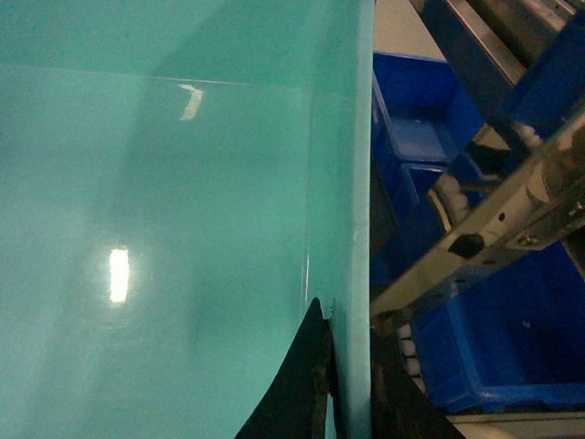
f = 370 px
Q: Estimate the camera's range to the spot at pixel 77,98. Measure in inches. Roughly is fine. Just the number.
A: 7
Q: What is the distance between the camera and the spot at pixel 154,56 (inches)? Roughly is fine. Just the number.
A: 7
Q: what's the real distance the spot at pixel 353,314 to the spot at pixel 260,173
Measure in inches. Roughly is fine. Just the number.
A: 5
